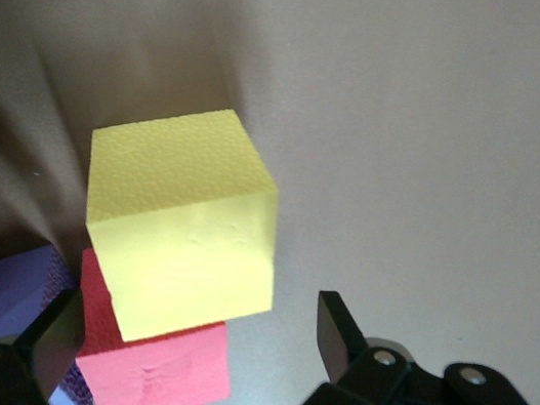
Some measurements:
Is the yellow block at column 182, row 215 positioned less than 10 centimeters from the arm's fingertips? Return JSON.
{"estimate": true}
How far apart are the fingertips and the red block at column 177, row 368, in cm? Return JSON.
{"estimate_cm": 2.8}
